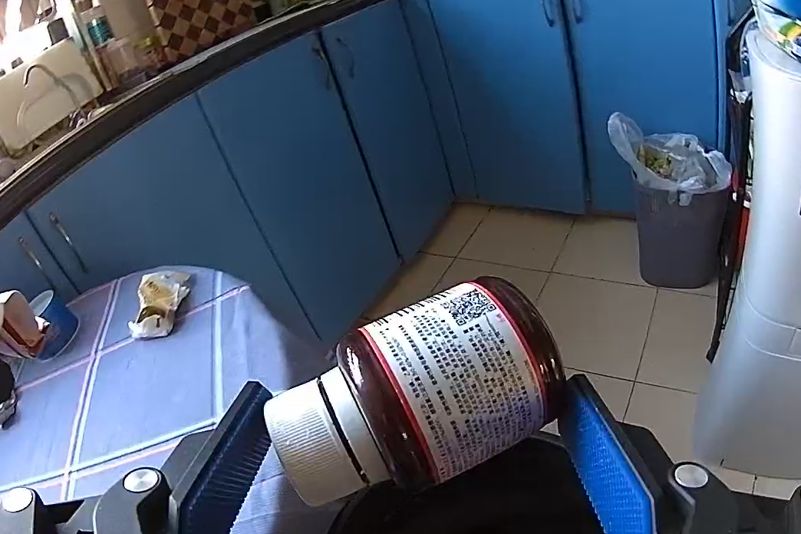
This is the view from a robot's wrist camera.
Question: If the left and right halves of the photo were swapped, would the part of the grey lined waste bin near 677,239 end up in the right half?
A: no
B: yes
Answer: A

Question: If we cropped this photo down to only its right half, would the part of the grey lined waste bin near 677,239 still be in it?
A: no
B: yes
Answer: B

